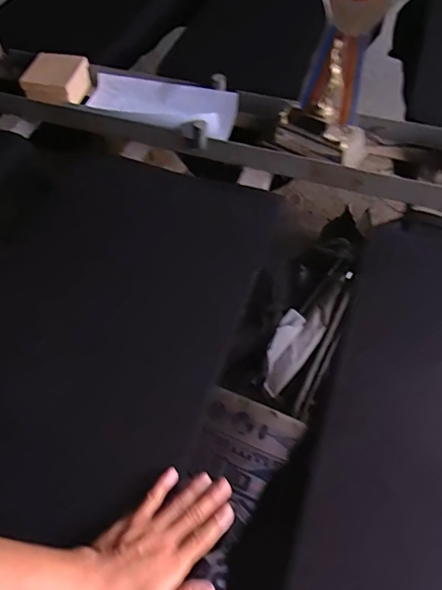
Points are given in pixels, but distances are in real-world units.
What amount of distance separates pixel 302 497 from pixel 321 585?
9.0cm

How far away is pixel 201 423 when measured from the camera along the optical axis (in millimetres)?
1115

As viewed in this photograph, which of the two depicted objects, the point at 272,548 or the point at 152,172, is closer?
the point at 272,548

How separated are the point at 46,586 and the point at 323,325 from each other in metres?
1.132

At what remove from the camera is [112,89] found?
1057 millimetres

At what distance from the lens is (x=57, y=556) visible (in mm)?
435

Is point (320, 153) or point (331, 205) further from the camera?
point (331, 205)

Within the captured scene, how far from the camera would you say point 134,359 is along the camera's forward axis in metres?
1.054

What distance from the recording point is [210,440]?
3.592 ft

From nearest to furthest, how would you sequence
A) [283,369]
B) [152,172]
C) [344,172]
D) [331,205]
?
[344,172], [152,172], [283,369], [331,205]

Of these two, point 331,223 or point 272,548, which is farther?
point 331,223

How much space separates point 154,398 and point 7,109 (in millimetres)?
753

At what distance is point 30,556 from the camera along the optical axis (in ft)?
1.378

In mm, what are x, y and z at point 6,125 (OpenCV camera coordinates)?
(-489, -386, 979)

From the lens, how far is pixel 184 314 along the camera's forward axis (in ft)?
3.433

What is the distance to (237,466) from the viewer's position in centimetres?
105.9

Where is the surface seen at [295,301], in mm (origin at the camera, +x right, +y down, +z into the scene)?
(233, 20, 1433)

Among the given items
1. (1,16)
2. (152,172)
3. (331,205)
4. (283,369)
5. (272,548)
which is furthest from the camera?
(331,205)

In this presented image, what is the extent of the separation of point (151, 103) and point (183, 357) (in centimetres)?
60.8

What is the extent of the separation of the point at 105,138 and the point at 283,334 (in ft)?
2.427

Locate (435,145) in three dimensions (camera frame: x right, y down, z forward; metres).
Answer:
(0.412, -0.290, 0.897)

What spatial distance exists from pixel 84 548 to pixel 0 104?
94.1 cm

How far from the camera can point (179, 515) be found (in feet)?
1.638
